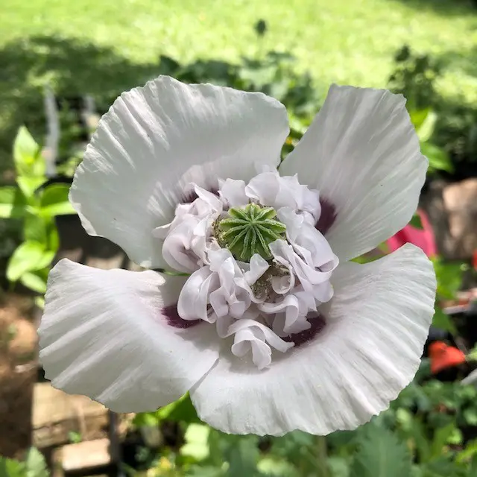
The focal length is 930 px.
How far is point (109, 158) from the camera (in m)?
0.26
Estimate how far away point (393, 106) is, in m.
0.25
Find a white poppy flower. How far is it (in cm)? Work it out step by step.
Position in the image: (244, 261)
Endpoints: (48, 297), (408, 220)
Size in the image = sqrt((408 - 48)^2 + (297 - 220)^2) = 368 px
Real size ≈ 10.0 cm
Depth = focal length * real size / size in the image = 930 * 10.0 / 368 = 25.3 cm
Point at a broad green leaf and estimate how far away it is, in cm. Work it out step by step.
Position in the image: (27, 155)
Endpoints: (19, 128), (33, 176)
Size in the image = sqrt((33 - 19)^2 + (176 - 128)^2) = 50 px
Real size ≈ 2.2 cm
Depth = focal length * real size / size in the image = 930 * 2.2 / 50 = 40.9 cm
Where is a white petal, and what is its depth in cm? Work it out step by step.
Position in the image: (334, 357)
Endpoints: (224, 431), (434, 288)
Size in the image = sqrt((434 - 224)^2 + (431 - 288)^2) = 254 px
Real size ≈ 6.2 cm
Depth = focal length * real size / size in the image = 930 * 6.2 / 254 = 22.7 cm
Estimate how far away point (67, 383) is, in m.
0.23
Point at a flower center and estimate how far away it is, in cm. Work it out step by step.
Position in the image: (250, 231)
Endpoints: (215, 236), (285, 226)
Size in the image = sqrt((285 - 215)^2 + (236 - 226)^2) = 71 px
Real size ≈ 1.9 cm
Depth = focal length * real size / size in the image = 930 * 1.9 / 71 = 24.9 cm
